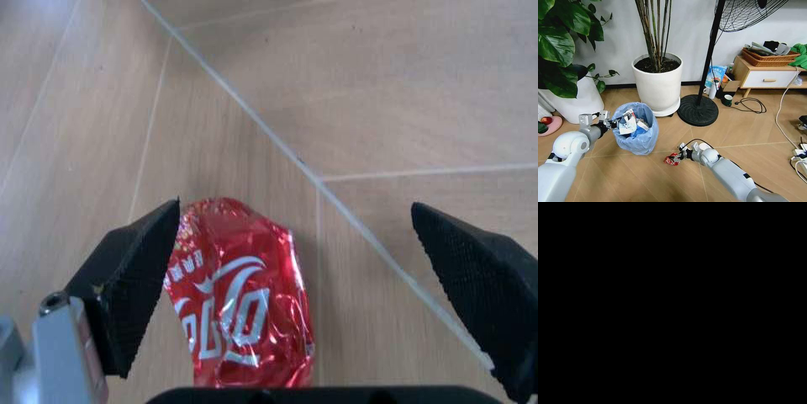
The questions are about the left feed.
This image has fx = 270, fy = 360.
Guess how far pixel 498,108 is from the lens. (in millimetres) The camera is separated from pixel 498,108 by 197 millimeters.
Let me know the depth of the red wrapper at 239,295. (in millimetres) In this image, the depth of the red wrapper at 239,295 is roughly 155 millimeters.
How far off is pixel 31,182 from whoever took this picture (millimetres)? The camera is separated from pixel 31,182 by 277 millimeters.
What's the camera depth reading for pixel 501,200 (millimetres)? The distance from the camera to pixel 501,200 is 176 millimeters.
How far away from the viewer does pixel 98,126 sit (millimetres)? The range from the camera to pixel 98,126 is 284 millimeters.
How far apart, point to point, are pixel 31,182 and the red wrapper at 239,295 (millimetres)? Between pixel 31,182 and the red wrapper at 239,295, the distance is 264 millimeters.
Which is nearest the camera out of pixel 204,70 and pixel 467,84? Between pixel 204,70 and pixel 467,84, the one more in the foreground is pixel 467,84.
